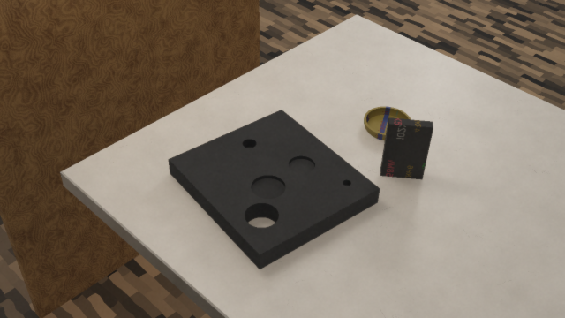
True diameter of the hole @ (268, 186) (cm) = 4.6
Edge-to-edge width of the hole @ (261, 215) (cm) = 4.3
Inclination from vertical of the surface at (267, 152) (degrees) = 90
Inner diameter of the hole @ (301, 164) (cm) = 3.7
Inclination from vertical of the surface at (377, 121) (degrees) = 89
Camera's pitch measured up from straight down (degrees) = 49
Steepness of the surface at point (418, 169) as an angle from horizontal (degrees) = 90
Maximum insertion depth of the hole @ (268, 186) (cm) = 0.6
